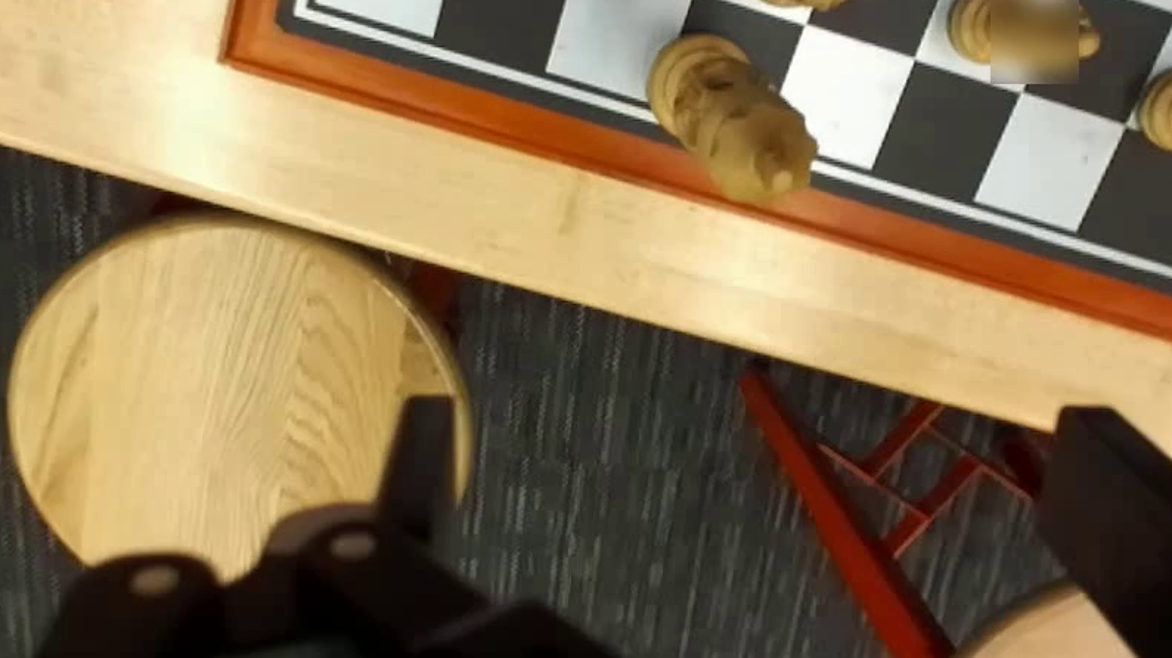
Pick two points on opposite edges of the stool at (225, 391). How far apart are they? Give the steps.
True size ≈ 32.6 cm
Opposite edges: (9, 442), (448, 340)
Apparent size = √((448 - 9)² + (442 - 340)²) = 451 px
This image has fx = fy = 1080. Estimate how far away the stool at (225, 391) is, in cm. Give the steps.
Distance from the camera = focal length × true size / apparent size = 1080 × 32.6 / 451 = 78.1 cm
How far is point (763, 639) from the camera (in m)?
1.536
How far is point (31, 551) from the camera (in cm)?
153.6
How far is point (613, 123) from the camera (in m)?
0.372
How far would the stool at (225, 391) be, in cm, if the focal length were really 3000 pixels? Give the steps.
Distance from the camera = focal length × true size / apparent size = 3000 × 32.6 / 451 = 216.9 cm
